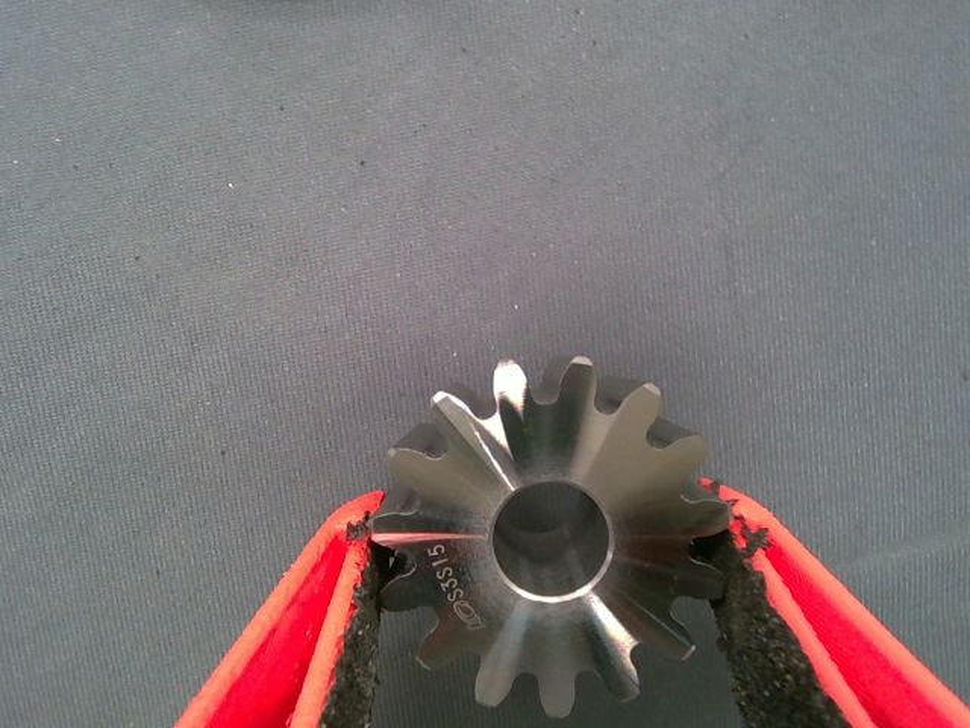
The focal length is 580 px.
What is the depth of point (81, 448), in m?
0.12
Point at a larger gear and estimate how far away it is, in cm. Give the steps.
Pixel: (543, 511)
Edge pixels: (373, 536), (694, 536)
Apparent span = 694 - 373 = 321 px
Real span ≈ 4.2 cm
Depth = focal length · real span / apparent span = 580 · 4.2 / 321 = 7.6 cm
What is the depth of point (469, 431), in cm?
7.7
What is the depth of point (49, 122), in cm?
12.2
